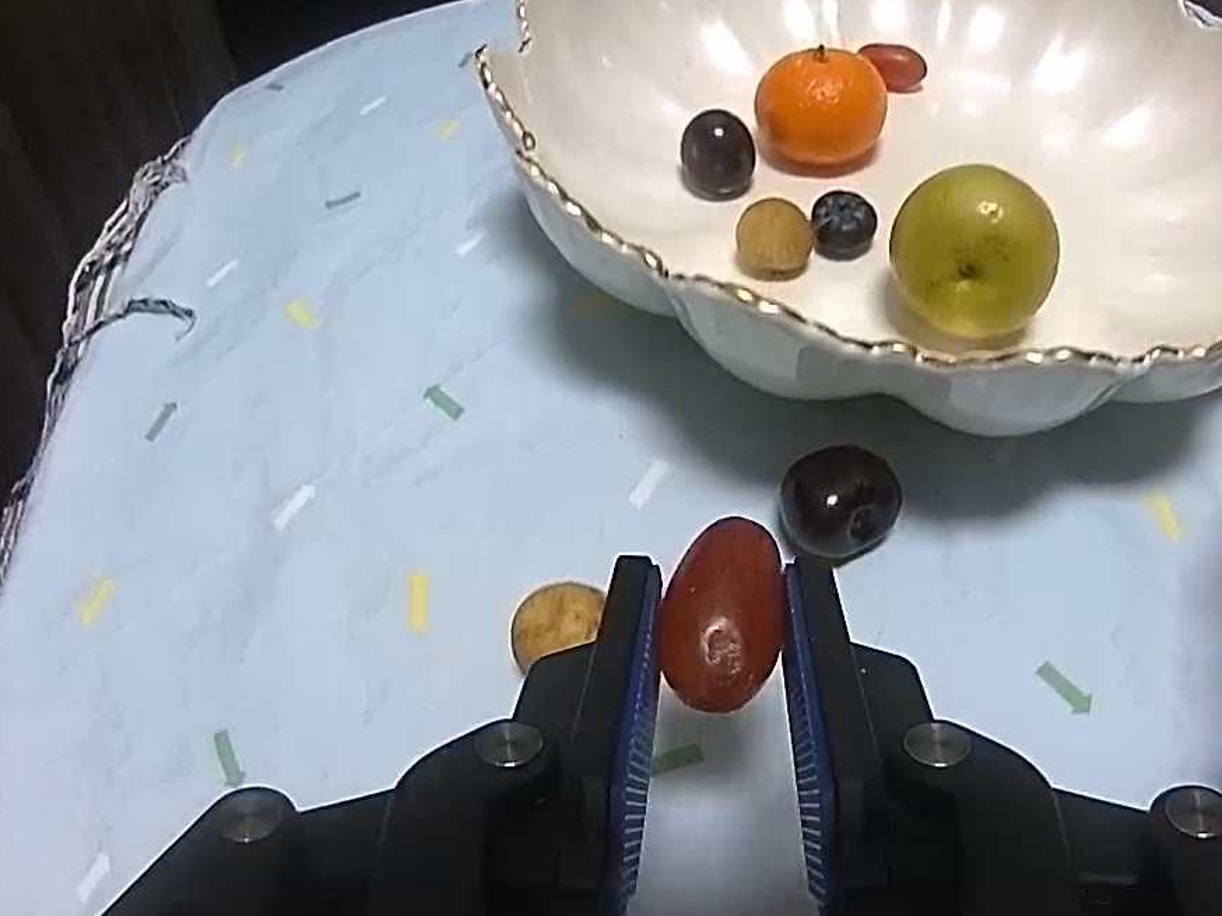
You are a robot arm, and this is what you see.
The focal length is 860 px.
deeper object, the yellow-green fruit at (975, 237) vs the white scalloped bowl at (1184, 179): white scalloped bowl
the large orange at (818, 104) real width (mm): 45
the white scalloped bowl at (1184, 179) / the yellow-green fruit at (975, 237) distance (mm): 128
